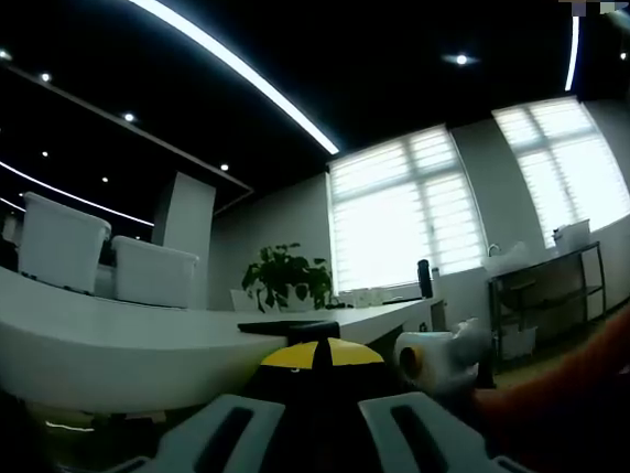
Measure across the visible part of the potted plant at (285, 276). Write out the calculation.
Real span ≈ 41.6 cm
Endpoints: (242, 279), (328, 274)
Span in pixels = √((328 − 242)² + (279 − 274)²) = 86 px
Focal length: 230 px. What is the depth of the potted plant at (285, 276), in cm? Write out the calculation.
Depth = focal length × real span ÷ span in pixels = 230 × 41.6 ÷ 86 = 111.3 cm
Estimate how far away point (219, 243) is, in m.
4.652
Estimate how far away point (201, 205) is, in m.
3.613
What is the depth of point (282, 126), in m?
2.964
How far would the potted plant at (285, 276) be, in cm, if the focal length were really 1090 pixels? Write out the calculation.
Depth = focal length × real span ÷ span in pixels = 1090 × 41.6 ÷ 86 = 527.3 cm
